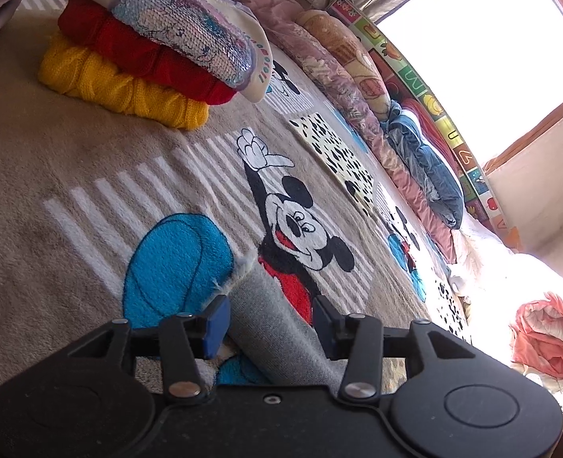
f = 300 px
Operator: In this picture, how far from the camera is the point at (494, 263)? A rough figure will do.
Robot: Approximately 1133 mm
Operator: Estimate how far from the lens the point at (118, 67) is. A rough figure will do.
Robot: Approximately 210 mm
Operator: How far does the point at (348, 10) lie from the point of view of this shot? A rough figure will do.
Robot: Approximately 1243 mm
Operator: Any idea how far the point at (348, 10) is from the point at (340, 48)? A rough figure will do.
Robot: Approximately 435 mm
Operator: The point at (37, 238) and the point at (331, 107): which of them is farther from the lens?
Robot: The point at (331, 107)
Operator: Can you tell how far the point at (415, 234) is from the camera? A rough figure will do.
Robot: Approximately 926 mm
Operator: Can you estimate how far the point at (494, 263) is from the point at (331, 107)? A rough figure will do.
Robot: Approximately 1031 mm
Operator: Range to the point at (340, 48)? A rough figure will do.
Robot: Approximately 1089 mm
